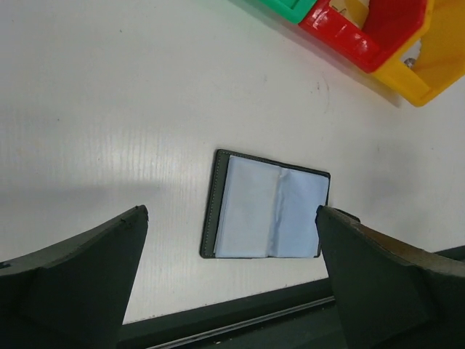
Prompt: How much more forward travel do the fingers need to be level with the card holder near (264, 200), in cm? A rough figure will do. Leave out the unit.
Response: 8

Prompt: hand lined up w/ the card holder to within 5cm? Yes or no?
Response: No

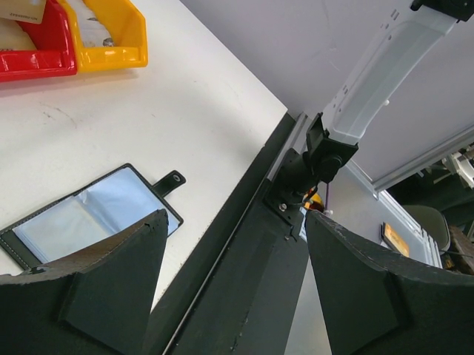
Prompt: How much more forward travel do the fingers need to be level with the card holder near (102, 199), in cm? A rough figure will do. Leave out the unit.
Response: 10

